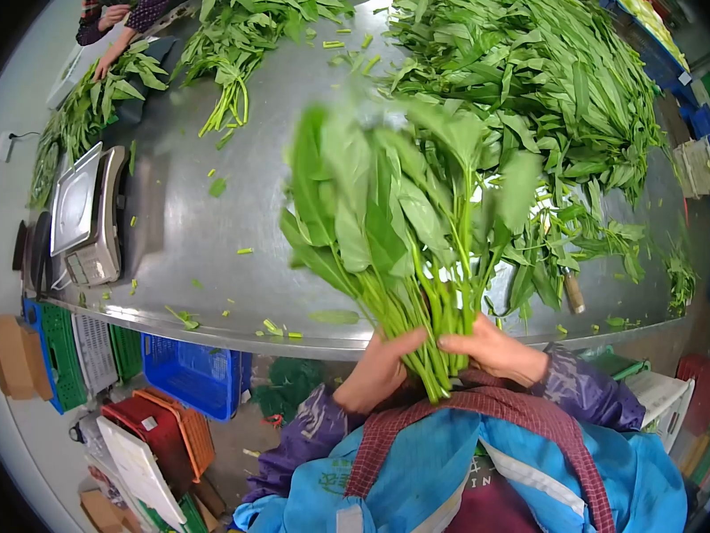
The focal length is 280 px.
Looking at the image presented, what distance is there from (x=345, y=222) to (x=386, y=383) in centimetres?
17.9

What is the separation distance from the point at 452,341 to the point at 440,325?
2.2 cm

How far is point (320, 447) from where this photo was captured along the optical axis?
254 millimetres

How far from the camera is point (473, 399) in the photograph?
0.242m

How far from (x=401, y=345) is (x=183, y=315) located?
442 mm

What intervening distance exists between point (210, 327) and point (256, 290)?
130 mm

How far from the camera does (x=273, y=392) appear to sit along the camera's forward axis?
1.213 metres

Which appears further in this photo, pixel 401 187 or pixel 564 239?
pixel 564 239

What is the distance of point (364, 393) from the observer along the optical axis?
10.96 inches

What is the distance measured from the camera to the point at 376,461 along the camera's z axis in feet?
0.626

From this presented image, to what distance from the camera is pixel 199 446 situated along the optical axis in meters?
1.098

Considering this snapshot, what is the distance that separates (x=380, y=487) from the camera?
0.162 metres

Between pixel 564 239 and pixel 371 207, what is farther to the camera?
pixel 564 239

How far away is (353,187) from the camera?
0.194 metres

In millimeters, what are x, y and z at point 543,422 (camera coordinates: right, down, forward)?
(173, 145, 178)

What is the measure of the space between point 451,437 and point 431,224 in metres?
0.195

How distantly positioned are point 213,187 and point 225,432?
142.4 centimetres

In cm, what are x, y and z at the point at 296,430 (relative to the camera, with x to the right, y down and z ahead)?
(-7.0, 18.8, 27.1)

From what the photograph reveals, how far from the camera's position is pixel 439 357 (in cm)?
26.7

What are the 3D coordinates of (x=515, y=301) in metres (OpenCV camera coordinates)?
(0.262, 0.057, 0.391)
